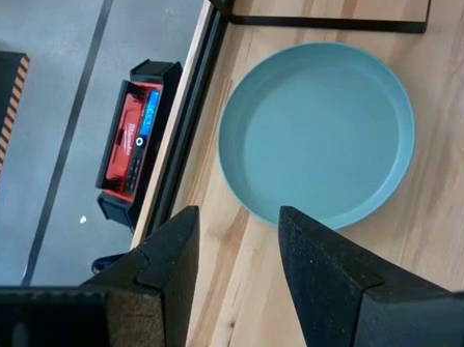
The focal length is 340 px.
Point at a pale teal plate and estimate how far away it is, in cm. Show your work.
Position in the image: (315, 128)
Edges: (218, 130), (415, 140)
Size in the image = sqrt((415 - 218)^2 + (140 - 130)^2) = 197 px
Real size: about 18.7 cm
Distance from the camera = focal length * real size / size in the image = 340 * 18.7 / 197 = 32.3 cm
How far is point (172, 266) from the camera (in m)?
0.066
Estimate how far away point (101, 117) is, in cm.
172.9
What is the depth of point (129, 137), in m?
1.059
